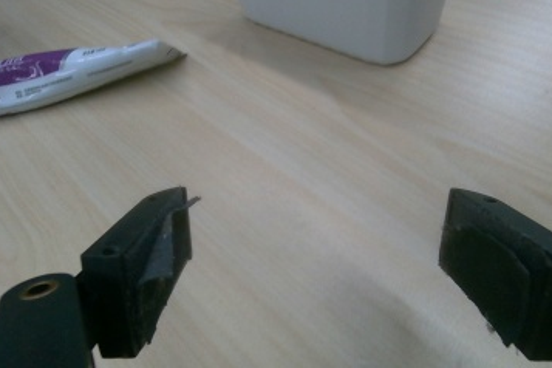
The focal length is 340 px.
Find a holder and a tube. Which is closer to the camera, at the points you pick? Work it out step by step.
Holder: at (347, 22), depth ≈ 20.3 cm
Tube: at (56, 70), depth ≈ 22.5 cm
Depths: 20.3 < 22.5
Closer: holder
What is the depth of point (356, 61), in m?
0.225
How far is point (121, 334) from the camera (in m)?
0.067
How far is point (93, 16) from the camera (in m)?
0.305
